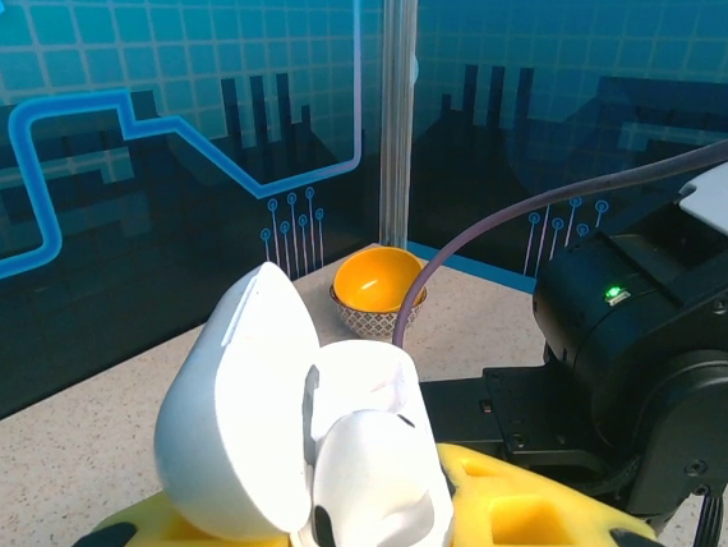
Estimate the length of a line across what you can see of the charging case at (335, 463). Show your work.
Physical span: about 3.9 cm
Edge pixels: (184, 362), (450, 539)
Span in pixels = sqrt((450 - 184)^2 + (539 - 362)^2) = 320 px
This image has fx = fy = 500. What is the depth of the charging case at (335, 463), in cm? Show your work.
Distance = focal length * physical span / span in pixels = 500 * 3.9 / 320 = 6.1 cm
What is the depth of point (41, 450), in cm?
46.4
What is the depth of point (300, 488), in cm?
6.0
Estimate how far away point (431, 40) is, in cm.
75.8
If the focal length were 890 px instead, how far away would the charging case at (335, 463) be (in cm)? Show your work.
Distance = focal length * physical span / span in pixels = 890 * 3.9 / 320 = 10.8 cm
